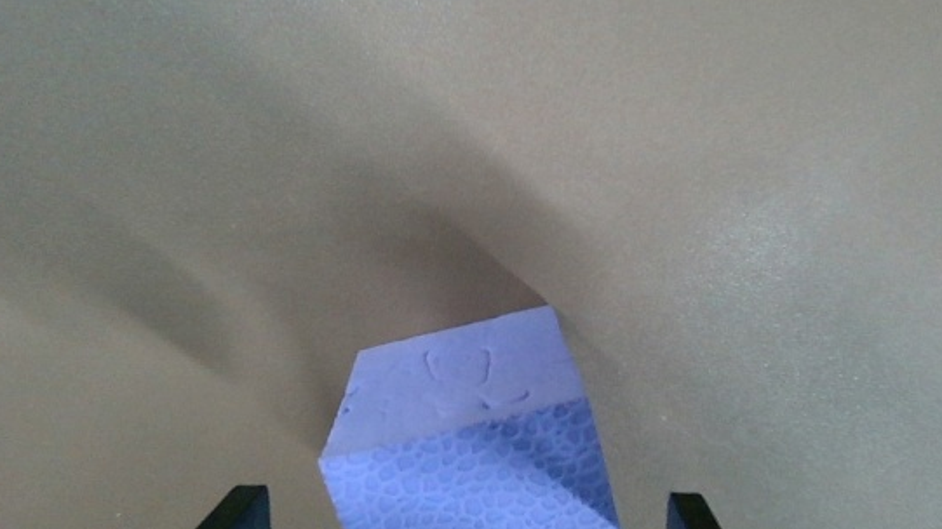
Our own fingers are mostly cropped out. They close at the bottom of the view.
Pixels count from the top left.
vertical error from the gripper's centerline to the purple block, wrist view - 2 cm up
